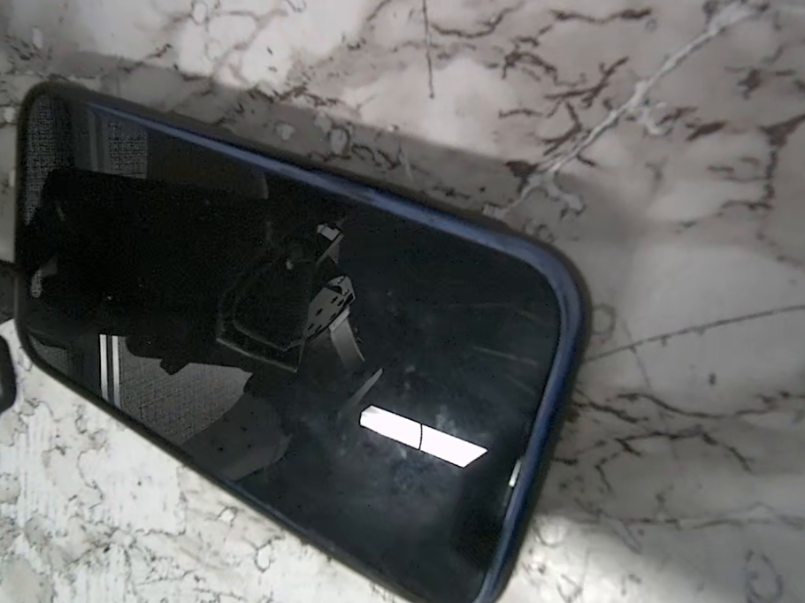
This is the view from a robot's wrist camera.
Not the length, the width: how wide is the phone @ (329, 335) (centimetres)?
The phone @ (329, 335): about 7.4 centimetres.
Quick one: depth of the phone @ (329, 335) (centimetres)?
The camera is 12.3 centimetres from the phone @ (329, 335).
